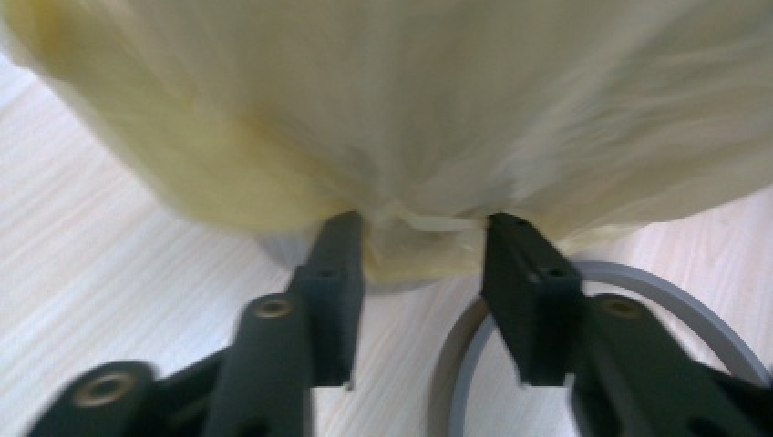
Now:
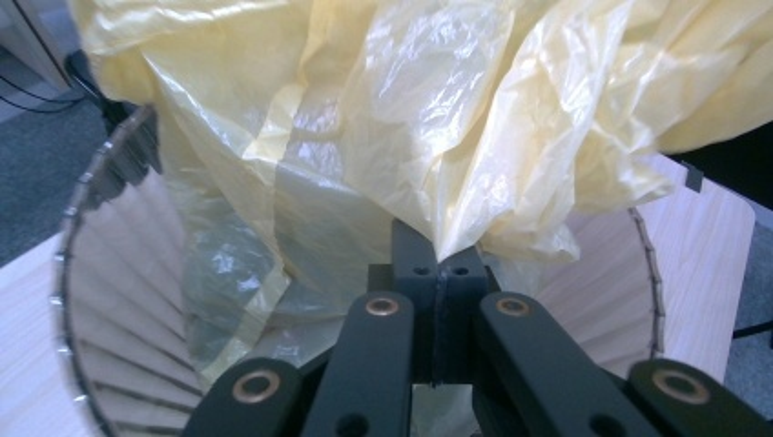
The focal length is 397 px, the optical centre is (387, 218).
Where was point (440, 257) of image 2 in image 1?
moved
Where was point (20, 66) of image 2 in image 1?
out of view
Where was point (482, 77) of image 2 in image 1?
out of view
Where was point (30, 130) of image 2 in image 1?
out of view
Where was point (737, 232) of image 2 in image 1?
out of view
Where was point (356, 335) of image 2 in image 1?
on the gripper
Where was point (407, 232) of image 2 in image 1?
moved
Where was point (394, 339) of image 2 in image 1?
on the gripper
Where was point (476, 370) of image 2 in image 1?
on the gripper
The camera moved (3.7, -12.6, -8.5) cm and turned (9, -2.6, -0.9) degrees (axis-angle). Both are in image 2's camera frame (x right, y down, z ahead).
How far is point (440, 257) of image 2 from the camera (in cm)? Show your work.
Same point in image 1: it moved, so can't triangulate
Depth by eye ≈ 8.9 cm
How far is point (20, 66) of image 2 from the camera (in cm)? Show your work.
Same point in image 1: out of view, so can't triangulate
Depth by eye ≈ 132.5 cm
